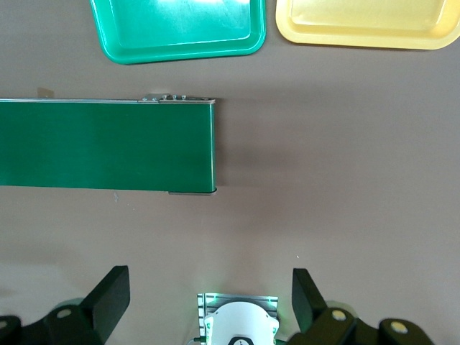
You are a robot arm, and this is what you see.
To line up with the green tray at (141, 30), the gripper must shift left.
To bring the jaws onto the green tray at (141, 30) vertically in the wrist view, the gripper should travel 25.1 centimetres up.
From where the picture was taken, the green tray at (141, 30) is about 43.3 centimetres away.
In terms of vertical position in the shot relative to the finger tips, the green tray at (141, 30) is further up.
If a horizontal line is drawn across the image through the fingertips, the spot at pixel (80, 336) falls below it.
